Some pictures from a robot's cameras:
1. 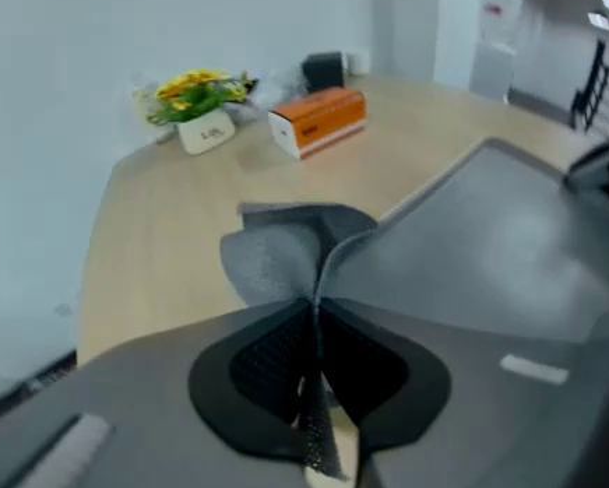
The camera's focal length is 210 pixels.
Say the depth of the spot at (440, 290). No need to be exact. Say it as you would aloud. One hundred fifty-six millimetres.
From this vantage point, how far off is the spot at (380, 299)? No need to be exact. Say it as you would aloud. One hundred sixty-five millimetres.
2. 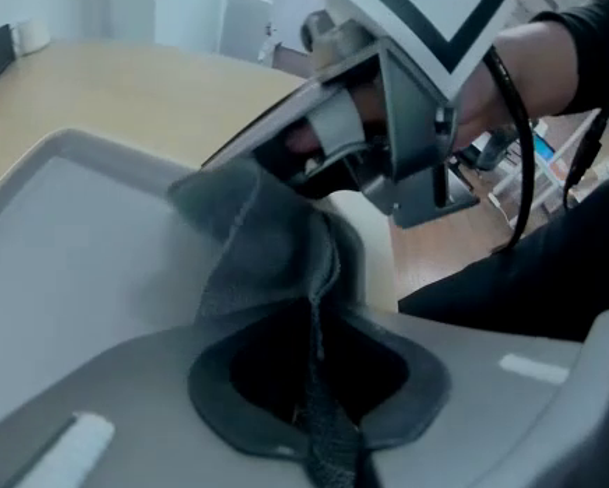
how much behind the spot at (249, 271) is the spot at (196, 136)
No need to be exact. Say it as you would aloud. Sixty-one millimetres.
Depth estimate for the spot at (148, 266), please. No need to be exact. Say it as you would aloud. One hundred five millimetres.
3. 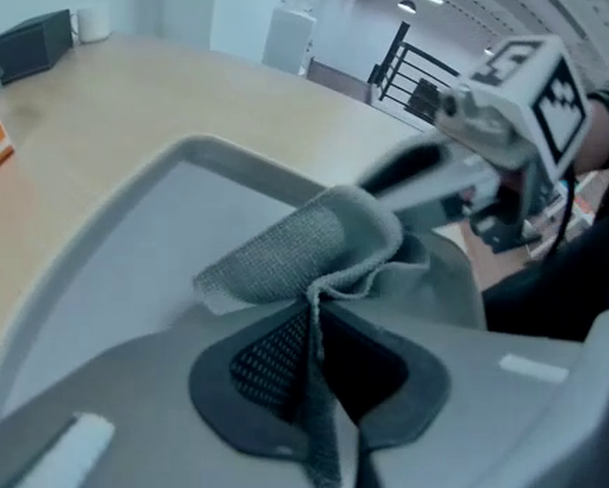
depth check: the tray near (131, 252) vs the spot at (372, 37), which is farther The spot at (372, 37).
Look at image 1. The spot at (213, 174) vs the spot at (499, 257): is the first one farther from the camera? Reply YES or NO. YES.
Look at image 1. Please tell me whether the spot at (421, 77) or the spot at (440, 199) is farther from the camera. The spot at (421, 77).
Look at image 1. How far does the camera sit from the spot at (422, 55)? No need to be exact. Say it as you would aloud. Six hundred forty-eight millimetres.
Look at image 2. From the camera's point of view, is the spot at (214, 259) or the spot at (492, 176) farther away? The spot at (492, 176).
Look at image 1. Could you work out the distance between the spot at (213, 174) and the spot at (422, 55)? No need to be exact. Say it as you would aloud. One thousand seventy-four millimetres.
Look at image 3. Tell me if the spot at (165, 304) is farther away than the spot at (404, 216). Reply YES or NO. NO.
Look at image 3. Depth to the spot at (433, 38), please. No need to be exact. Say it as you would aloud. Two thousand five hundred forty-nine millimetres.
